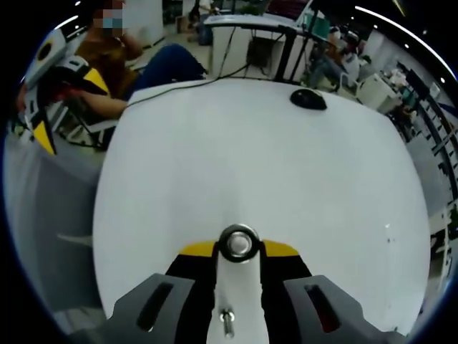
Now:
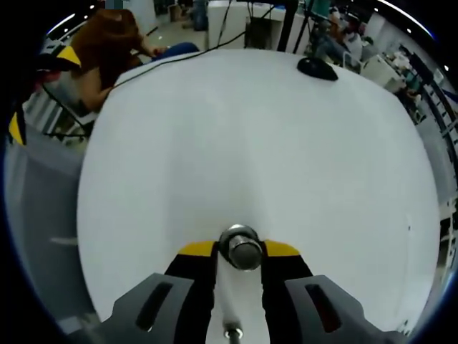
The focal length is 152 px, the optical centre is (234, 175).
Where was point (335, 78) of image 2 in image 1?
[325, 108]
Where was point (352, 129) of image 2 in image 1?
[333, 156]
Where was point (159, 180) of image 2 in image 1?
[170, 196]
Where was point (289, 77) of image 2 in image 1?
[282, 108]
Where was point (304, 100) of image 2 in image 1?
[292, 132]
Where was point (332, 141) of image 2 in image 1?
[312, 168]
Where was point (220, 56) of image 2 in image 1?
[222, 86]
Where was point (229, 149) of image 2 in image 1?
[226, 175]
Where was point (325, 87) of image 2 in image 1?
[313, 117]
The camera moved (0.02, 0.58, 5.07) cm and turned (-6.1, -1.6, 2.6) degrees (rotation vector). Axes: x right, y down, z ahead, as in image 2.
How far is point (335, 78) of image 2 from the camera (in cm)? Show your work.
Match in image 1: (325, 108)
Lens distortion: too large to triangulate
Depth ~ 24.2 cm
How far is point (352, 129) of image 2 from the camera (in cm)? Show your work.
Match in image 1: (333, 156)
Lens distortion: too large to triangulate
Depth ~ 19.7 cm
